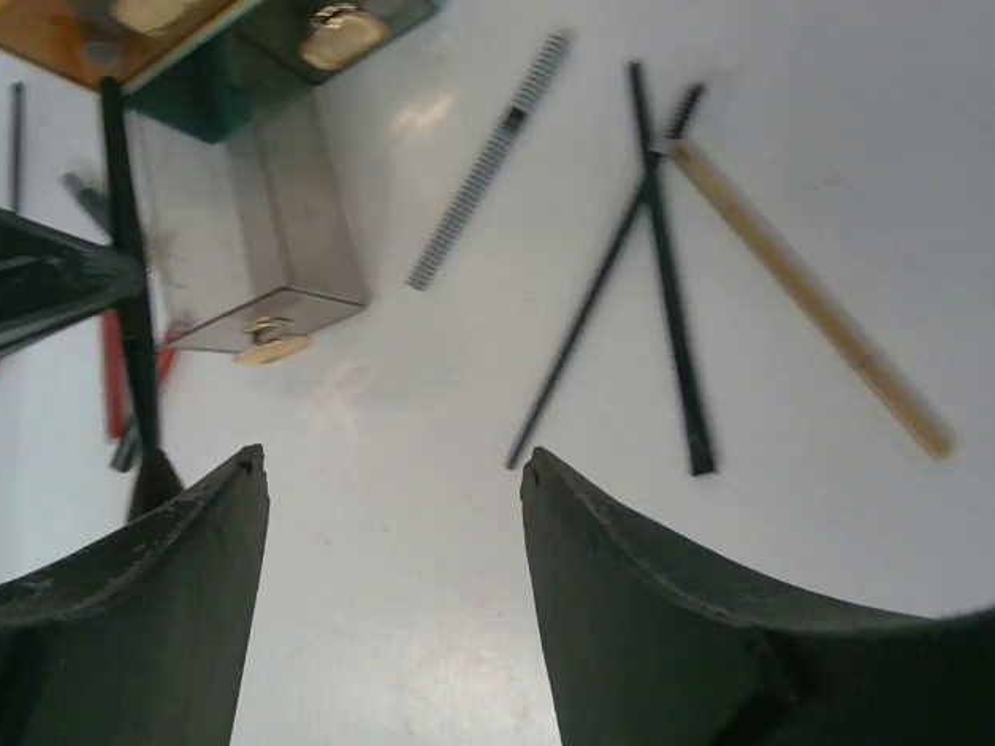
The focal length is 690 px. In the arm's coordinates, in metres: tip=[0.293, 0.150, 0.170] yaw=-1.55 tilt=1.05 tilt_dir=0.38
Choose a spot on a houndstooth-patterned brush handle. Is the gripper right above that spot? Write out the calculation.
Houndstooth-patterned brush handle: pixel (552, 56)
Spot straight below the gripper: (600, 438)
Gap right in the image ≈ -0.018 m
Gap up in the image ≈ 0.171 m
Image right, in the arm's axes = (cos(yaw), sin(yaw)) = (cos(-1.55), sin(-1.55)) = (0.021, -1.000)
Image up, in the arm's axes = (-sin(yaw), cos(yaw)) = (1.000, 0.021)
Move = gap right · image right + gap up · image up = -0.018 · (0.021, -1.000) + 0.171 · (1.000, 0.021) = (0.171, 0.022) m
New position = tip + move = (0.293, 0.150) + (0.171, 0.022) = (0.464, 0.172) m
Length of the move = √(0.171² + 0.022²) = 0.172 m
Lined up (within 0.02 m)? 0.172 ≥ 0.02, so no
